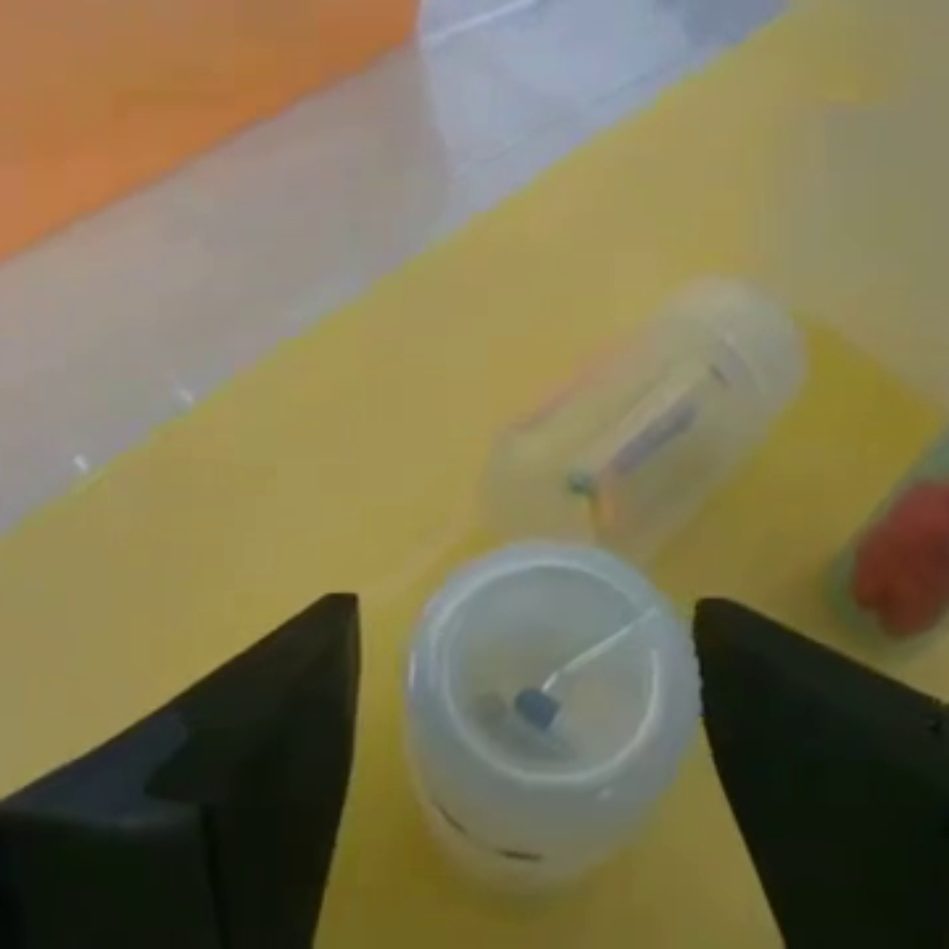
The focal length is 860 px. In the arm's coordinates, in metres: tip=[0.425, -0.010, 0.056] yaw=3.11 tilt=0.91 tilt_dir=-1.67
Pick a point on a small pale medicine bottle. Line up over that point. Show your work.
Small pale medicine bottle: at (544, 710)
Going straight down, the gripper lands at: (530, 637)
Offset right in the picture ≈ 0.002 m
Offset up in the picture ≈ -0.009 m
Picture right, in the arm's axes = (cos(yaw), sin(yaw)) = (cos(3.11), sin(3.11)) = (-1.000, 0.032)
Picture up, in the arm's axes = (-sin(yaw), cos(yaw)) = (-0.032, -1.000)
Move = offset right × picture right + offset up × picture up = 0.002 × (-1.000, 0.032) + (-0.009) × (-0.032, -1.000) = (-0.002, 0.009) m
Target = tip + move = (0.425, -0.010) + (-0.002, 0.009) = (0.423, -0.001) m
Distance to move = √((-0.002)² + 0.009²) = 0.009 m
Lined up before moving (within 0.02 m)? 0.009 < 0.02, so yes
